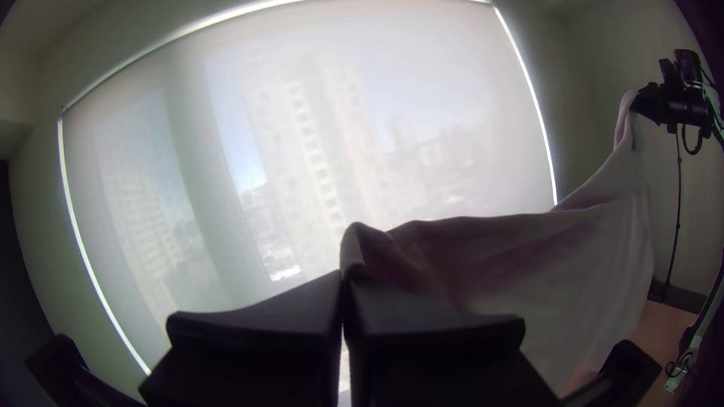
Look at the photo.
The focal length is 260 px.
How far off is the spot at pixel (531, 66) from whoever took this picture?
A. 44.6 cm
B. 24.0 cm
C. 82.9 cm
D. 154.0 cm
C
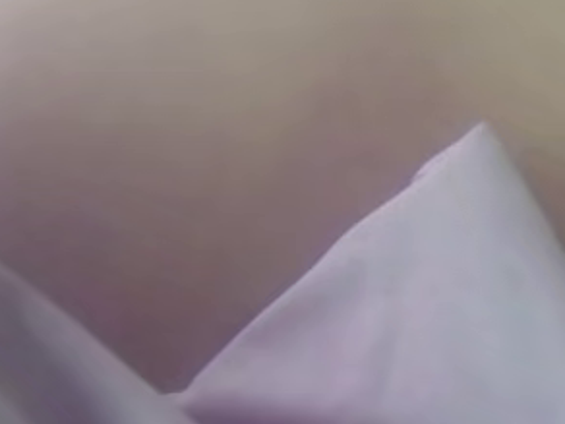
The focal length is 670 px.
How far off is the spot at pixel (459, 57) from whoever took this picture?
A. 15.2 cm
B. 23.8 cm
B
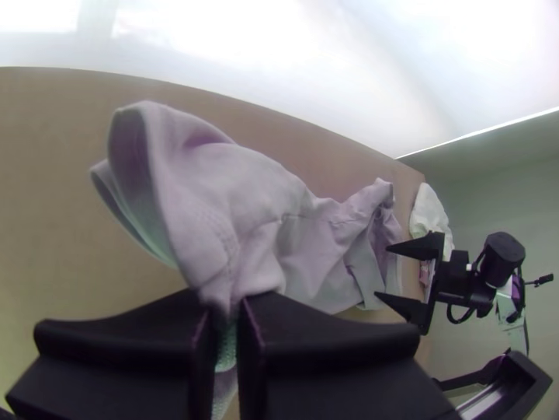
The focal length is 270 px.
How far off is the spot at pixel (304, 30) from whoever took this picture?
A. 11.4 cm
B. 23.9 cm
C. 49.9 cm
C
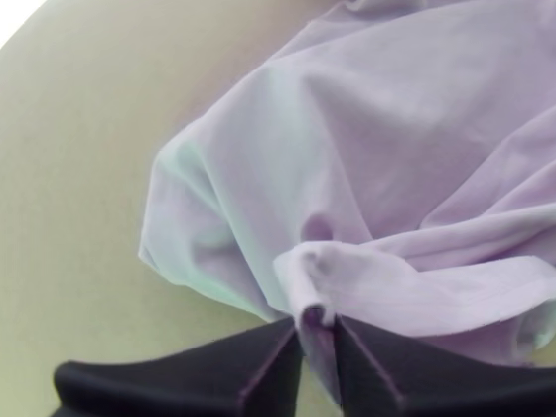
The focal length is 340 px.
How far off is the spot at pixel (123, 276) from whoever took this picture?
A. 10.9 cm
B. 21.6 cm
B
